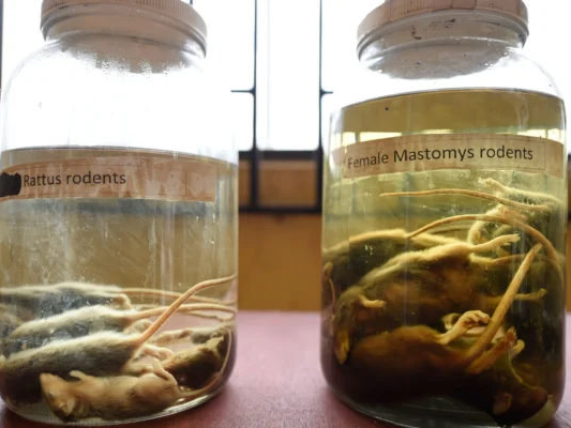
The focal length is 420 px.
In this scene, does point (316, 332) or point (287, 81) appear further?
point (287, 81)

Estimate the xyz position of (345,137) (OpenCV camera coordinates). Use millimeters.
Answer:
(40, -51, 281)

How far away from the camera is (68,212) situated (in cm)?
25

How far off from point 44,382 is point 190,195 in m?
0.13

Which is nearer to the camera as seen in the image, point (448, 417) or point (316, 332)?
point (448, 417)

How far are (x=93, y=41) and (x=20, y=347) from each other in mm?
189

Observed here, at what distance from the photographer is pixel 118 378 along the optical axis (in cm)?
23

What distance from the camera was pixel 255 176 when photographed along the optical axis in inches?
32.6

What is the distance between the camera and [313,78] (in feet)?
2.81

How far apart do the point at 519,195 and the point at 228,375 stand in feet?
0.71

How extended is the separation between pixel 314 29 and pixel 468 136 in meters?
0.71

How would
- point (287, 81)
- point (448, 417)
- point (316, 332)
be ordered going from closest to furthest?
point (448, 417)
point (316, 332)
point (287, 81)

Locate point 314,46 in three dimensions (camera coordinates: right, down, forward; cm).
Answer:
(6, -34, 86)

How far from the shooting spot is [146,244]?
0.83 feet

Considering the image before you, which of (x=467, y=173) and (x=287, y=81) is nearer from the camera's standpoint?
(x=467, y=173)

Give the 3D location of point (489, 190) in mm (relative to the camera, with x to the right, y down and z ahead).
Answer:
(114, -13, 234)

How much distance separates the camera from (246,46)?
858mm

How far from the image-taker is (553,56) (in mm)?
872

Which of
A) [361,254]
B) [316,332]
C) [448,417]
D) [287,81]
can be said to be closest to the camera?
[448,417]

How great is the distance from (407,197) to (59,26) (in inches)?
9.2

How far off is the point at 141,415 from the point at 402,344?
15cm

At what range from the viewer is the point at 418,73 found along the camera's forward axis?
0.26 metres

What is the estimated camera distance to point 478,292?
0.23 m
